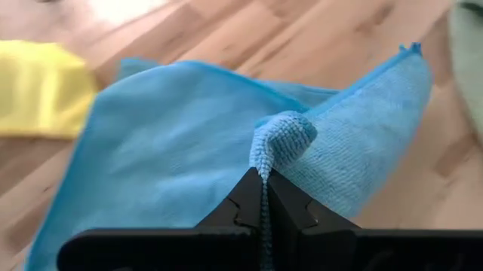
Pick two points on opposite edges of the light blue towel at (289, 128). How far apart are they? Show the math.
Actual size ≈ 25.5 cm
Edges: (68, 169), (425, 104)
Size in pixels = √((425 - 68)² + (169 - 104)²) = 363 px
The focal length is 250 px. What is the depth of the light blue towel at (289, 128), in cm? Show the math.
Depth = focal length · actual size / size in pixels = 250 · 25.5 / 363 = 17.6 cm
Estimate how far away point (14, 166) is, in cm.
18.4
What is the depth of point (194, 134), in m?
0.18
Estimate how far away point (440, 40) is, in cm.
21.4
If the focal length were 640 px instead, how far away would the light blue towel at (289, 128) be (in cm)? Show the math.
Depth = focal length · actual size / size in pixels = 640 · 25.5 / 363 = 45.0 cm
